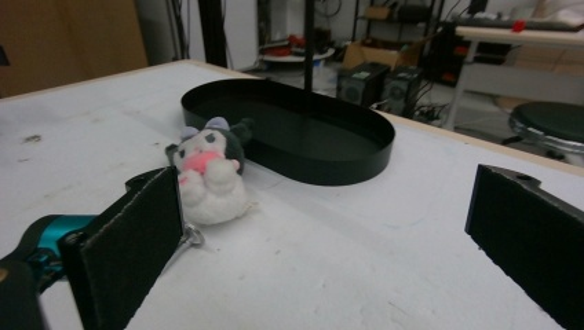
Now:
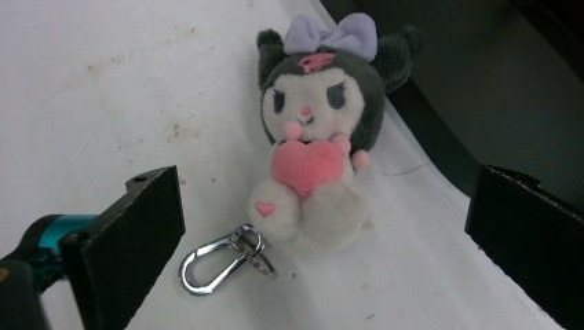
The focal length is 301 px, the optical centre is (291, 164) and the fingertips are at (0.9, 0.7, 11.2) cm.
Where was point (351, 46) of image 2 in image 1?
[215, 126]
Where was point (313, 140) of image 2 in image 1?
[202, 155]
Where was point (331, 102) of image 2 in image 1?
[208, 140]
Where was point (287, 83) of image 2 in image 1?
[184, 144]
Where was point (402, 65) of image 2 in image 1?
[245, 130]
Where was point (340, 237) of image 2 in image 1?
[231, 183]
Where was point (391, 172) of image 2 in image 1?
[265, 187]
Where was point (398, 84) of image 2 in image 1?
[246, 138]
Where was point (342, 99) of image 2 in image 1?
[213, 138]
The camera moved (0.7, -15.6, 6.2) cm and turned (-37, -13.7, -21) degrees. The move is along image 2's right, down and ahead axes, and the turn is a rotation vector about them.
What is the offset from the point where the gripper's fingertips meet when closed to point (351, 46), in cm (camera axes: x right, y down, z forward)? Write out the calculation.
Same point in image 1: (215, 126)
Lens distortion: small
Corrected for the turn = (215, 126) rotated by (37, 13.7, 21) degrees = (346, -143)
Disparity in y = -143 - 46 = -189 px
Pixels from centre = -143 - 164 = -307 px
Depth = (focal length * move down - pixels from centre * move ahead) / disparity = (301 * (-15.6) - (-307) * 6.2) / (-189) = (-4695.6 - (-1903.4)) / (-189) = -2792.2 / (-189) = 14.8 cm
Right of the camera = (x - centre x) * depth / focal length = (351 - 291) * 14.8 / 301 = 3.0 cm
Down from the camera = (y - centre y) * depth / focal length = (46 - 164) * 14.8 / 301 = -5.8 cm
From the fingertips = (right, down, depth) - fingertips = (3.0, -5.8, 14.8) - (0.9, 0.7, 11.2) = (2.1, -6.5, 3.6) cm
Is that point where the fingertips would close? no
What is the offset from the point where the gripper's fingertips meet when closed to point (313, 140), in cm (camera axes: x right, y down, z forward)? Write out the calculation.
Same point in image 1: (202, 155)
Lens distortion: small
Corrected for the turn = (202, 155) rotated by (37, 13.7, 21) degrees = (317, -97)
Disparity in y = -97 - 140 = -237 px
Pixels from centre = -97 - 164 = -261 px
Depth = (focal length * move down - pixels from centre * move ahead) / disparity = (301 * (-15.6) - (-261) * 6.2) / (-237) = (-4695.6 - (-1618.2)) / (-237) = -3077.4 / (-237) = 13.0 cm
Right of the camera = (x - centre x) * depth / focal length = (313 - 291) * 13.0 / 301 = 1.0 cm
Down from the camera = (y - centre y) * depth / focal length = (140 - 164) * 13.0 / 301 = -1.0 cm
From the fingertips = (right, down, depth) - fingertips = (1.0, -1.0, 13.0) - (0.9, 0.7, 11.2) = (0.1, -1.7, 1.8) cm
Is that point where the fingertips would close? no
